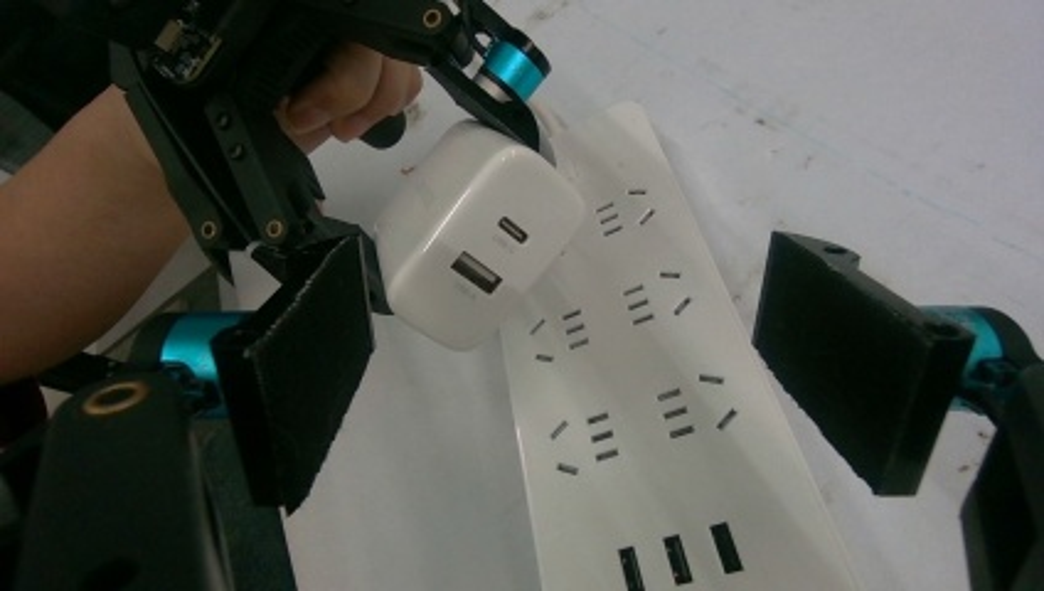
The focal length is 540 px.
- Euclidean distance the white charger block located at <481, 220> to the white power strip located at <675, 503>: 10 cm.
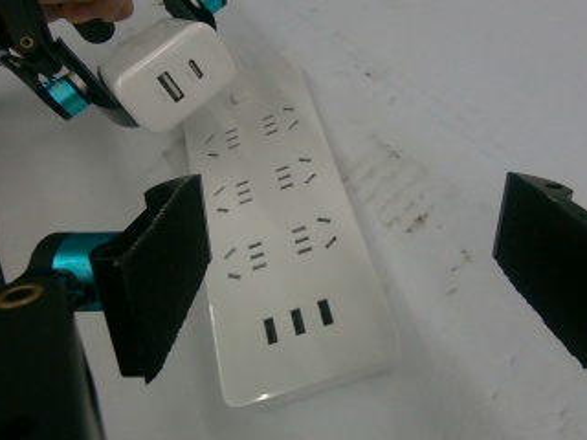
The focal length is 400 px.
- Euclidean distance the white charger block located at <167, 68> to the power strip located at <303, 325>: 13 cm.
